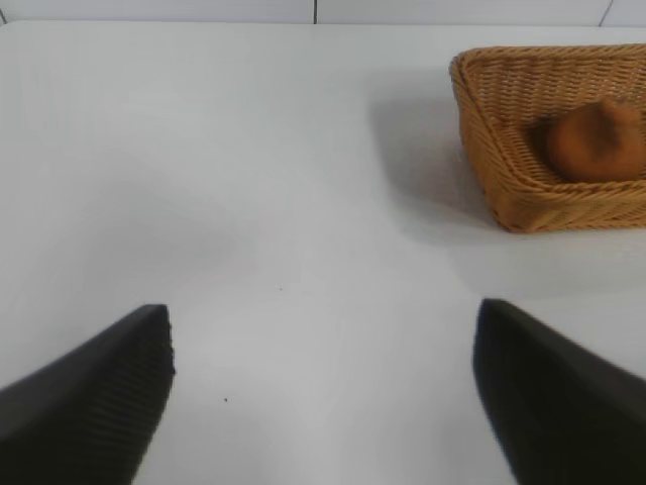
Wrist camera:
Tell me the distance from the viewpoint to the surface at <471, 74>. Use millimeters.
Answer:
496 mm
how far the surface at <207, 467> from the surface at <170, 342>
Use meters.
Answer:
0.223 m
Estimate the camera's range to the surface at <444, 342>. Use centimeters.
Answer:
37.7 cm
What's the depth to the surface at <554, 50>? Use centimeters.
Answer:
50.5 cm
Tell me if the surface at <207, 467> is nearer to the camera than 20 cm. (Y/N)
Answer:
N
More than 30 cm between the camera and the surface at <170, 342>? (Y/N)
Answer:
N
